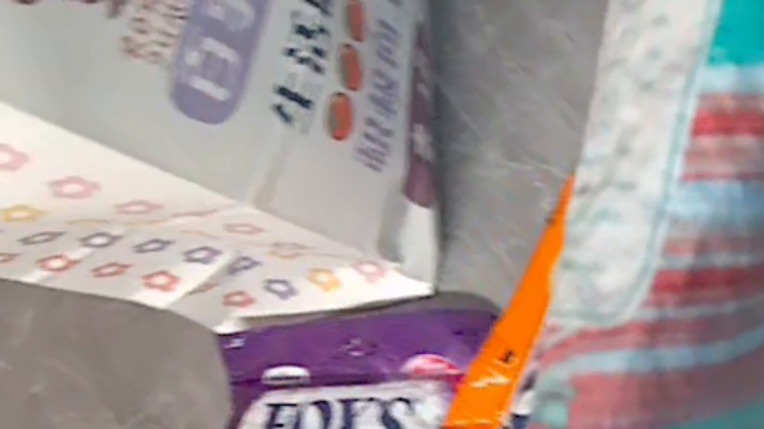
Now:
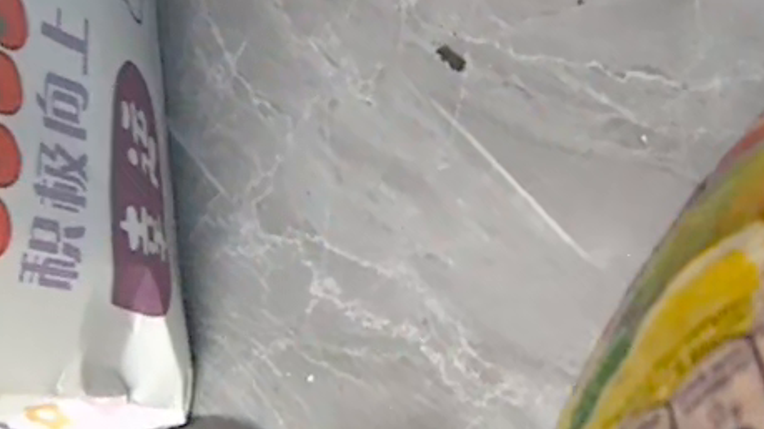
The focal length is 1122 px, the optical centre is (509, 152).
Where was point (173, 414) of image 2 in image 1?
[423, 286]
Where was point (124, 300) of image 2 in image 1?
[408, 190]
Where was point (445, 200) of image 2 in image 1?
hidden
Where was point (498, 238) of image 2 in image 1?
hidden
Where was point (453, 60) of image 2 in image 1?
hidden
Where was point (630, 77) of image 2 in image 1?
out of view
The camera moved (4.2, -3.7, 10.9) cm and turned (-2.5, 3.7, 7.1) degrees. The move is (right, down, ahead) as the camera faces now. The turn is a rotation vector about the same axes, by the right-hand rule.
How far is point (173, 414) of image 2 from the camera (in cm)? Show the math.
In image 1: (423, 286)
Lens distortion: small, but non-square pixels can throw off triangulation
Depth: about 32.9 cm
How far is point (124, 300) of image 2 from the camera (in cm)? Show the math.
In image 1: (408, 190)
Lens distortion: small, but non-square pixels can throw off triangulation
Depth: about 30.5 cm
